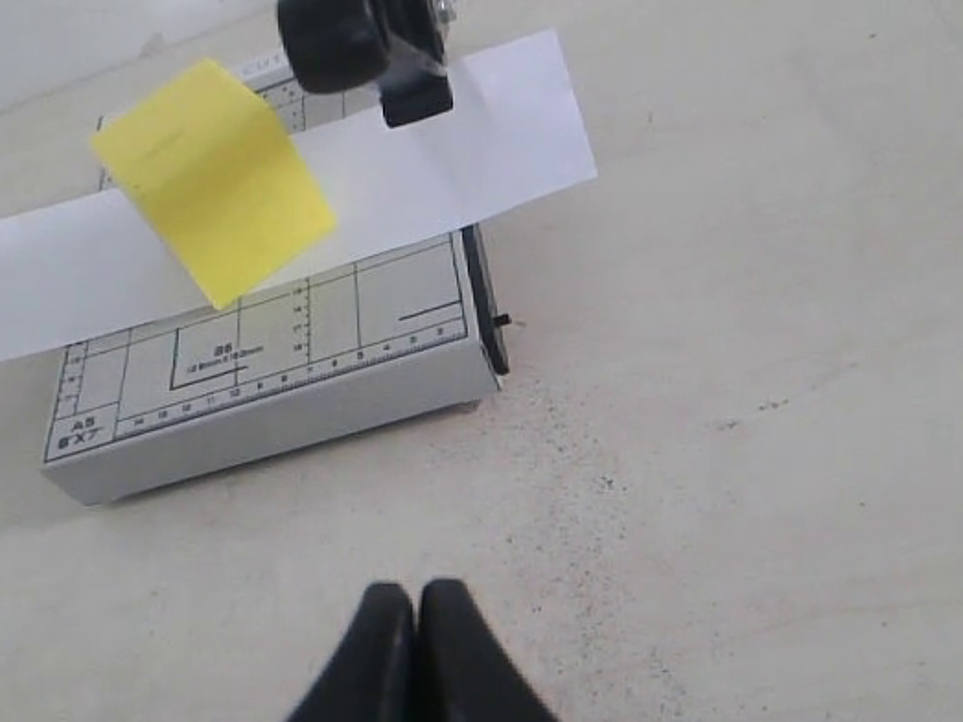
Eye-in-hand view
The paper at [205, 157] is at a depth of 33 cm.
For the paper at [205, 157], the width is 6 cm.
